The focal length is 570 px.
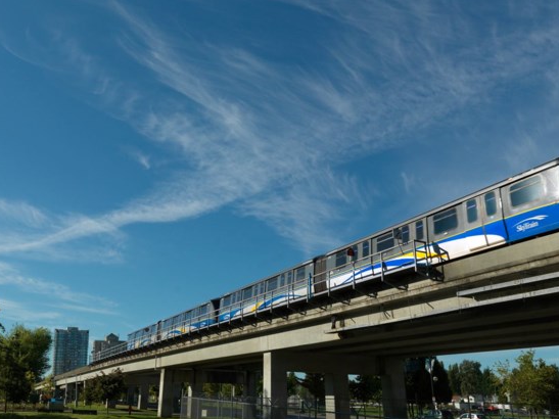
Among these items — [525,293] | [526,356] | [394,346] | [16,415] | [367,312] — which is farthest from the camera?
[526,356]

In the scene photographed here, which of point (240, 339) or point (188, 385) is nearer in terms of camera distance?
point (240, 339)

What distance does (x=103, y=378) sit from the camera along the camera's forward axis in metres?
62.5

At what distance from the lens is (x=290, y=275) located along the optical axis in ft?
111

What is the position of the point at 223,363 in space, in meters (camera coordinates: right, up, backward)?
(-5.38, -14.33, -55.62)

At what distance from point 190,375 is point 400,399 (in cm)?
2906

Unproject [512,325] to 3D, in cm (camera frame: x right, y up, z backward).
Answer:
(953, -468, -2471)

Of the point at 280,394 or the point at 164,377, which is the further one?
the point at 164,377

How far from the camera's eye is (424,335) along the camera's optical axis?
29451mm

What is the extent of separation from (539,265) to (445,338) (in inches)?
513

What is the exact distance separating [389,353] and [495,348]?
7.72 meters

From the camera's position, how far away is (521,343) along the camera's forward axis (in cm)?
3143

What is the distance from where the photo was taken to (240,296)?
40165 mm

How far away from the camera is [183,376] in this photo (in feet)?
212

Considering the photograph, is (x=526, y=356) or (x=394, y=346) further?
(x=526, y=356)

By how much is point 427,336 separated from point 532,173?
41.3 ft

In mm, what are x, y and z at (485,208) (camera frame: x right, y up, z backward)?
(7575, 74, -21673)

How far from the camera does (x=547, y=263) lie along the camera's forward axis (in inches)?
694

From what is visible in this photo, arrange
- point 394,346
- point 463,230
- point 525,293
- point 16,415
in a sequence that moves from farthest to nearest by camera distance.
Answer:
point 16,415 → point 394,346 → point 463,230 → point 525,293

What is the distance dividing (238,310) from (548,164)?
79.8 feet

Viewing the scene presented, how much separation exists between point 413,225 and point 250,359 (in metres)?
27.5

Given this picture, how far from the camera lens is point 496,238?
68.6ft

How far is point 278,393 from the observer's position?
38003mm
